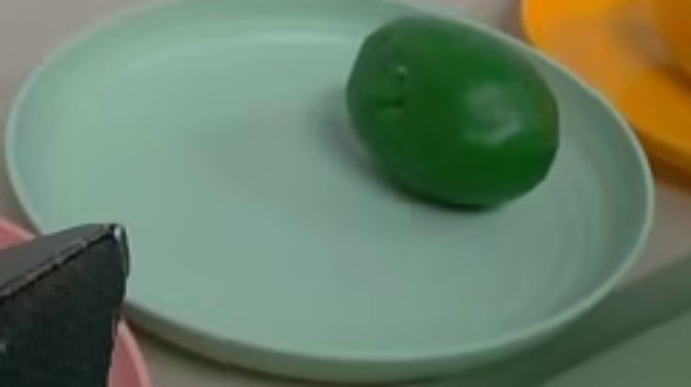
Q: Without touching the camera, which way should the green fruit at (x=451, y=113) be moved sideways so that it's centred horizontally in the frame?
A: left
Q: Robot gripper fingers open to 4 cm: is the green fruit at (x=451, y=113) too wide to fit between them? Answer yes or no.
A: Yes
